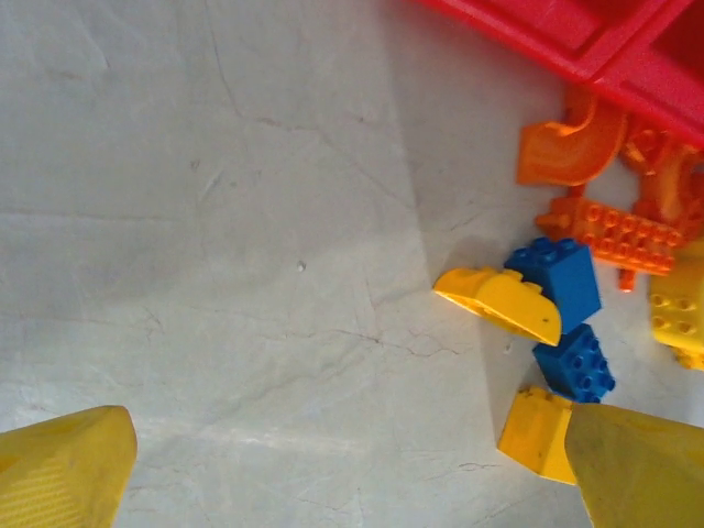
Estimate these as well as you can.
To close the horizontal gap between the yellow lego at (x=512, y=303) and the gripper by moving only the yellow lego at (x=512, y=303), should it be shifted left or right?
left
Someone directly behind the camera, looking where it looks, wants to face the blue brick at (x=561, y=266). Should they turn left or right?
right
